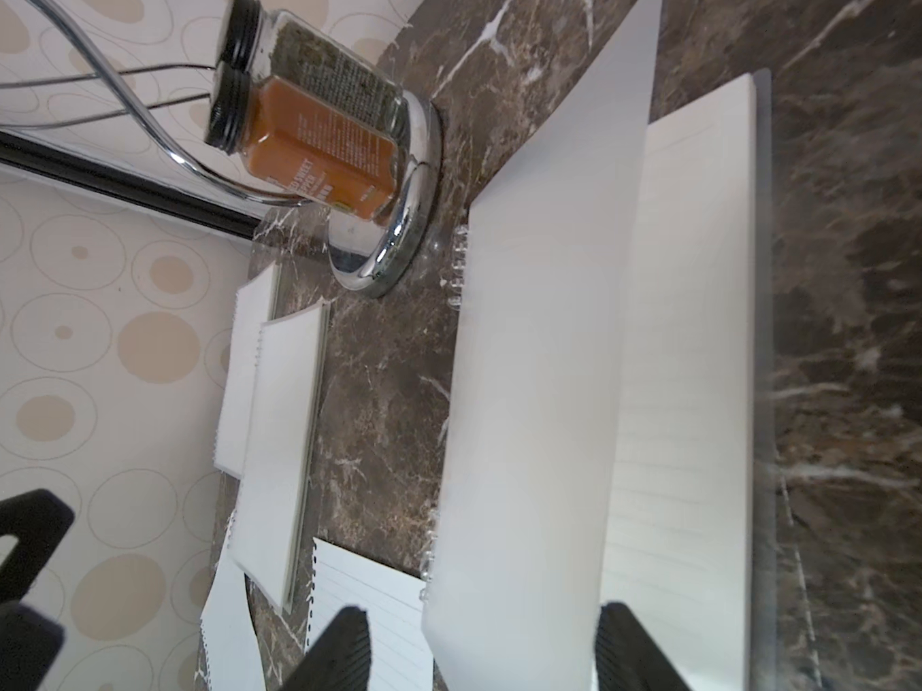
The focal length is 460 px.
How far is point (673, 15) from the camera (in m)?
0.18
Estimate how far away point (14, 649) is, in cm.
10.0
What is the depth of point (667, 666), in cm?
7.5
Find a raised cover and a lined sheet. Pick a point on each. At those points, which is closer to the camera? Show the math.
Raised cover: at (537, 419), depth ≈ 20.1 cm
Lined sheet: at (678, 385), depth ≈ 15.7 cm
Comparison: 15.7 < 20.1
Closer to the camera: lined sheet
